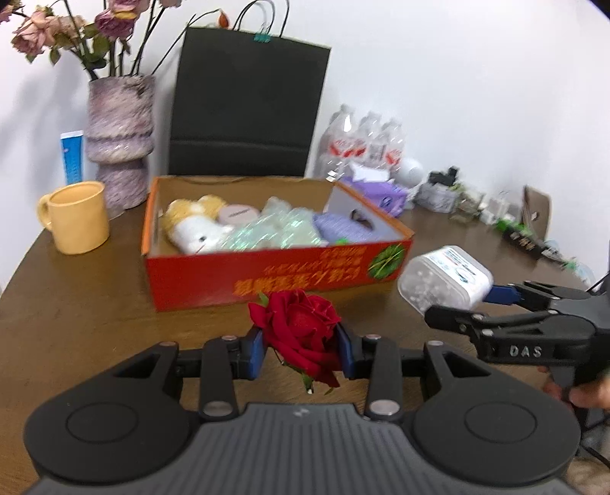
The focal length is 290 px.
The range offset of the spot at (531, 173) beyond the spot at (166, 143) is 0.521 metres.
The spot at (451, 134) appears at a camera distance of 0.742 metres.
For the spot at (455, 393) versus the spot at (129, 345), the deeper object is the spot at (129, 345).
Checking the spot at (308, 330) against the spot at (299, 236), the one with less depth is the spot at (308, 330).
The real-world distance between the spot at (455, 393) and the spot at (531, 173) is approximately 1.509 metres.
